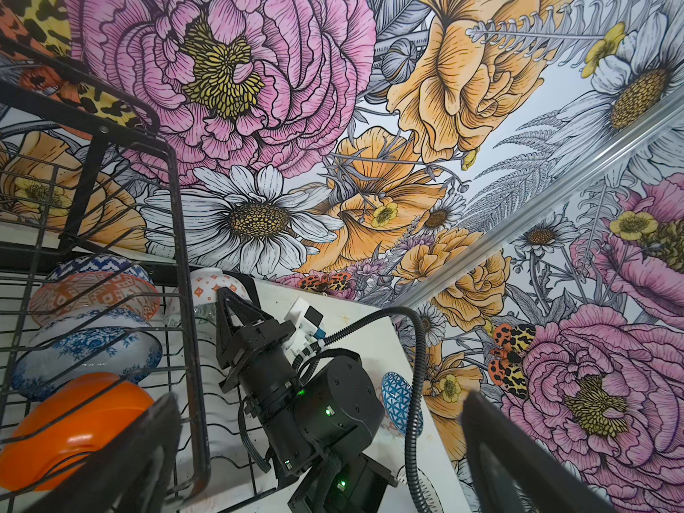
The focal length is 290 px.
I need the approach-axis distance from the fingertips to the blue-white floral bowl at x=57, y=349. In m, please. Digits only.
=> 0.134
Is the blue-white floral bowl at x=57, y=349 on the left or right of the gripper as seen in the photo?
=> left
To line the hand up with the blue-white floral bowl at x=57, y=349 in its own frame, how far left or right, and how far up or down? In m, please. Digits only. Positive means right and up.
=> -0.245, -0.109
